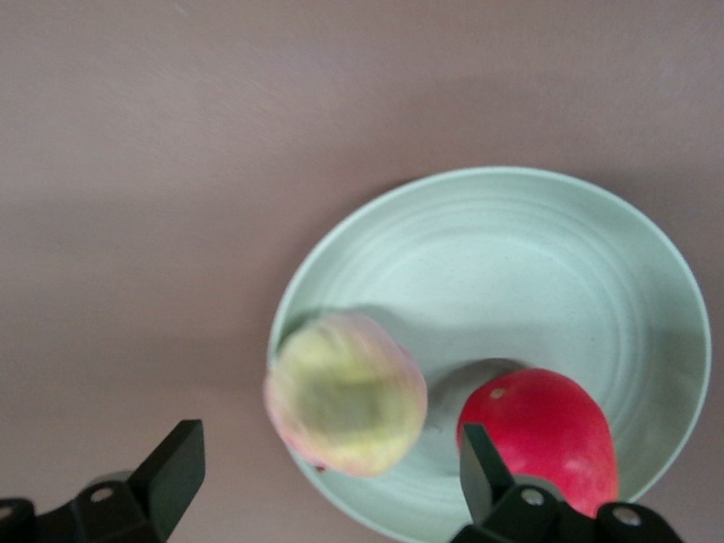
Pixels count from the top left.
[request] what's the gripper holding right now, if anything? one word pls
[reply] Nothing
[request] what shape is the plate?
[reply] The plate is round.
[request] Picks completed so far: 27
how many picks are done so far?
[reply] 27 picks are done so far.
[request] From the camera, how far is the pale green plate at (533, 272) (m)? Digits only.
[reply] 0.237
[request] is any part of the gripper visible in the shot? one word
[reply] Yes
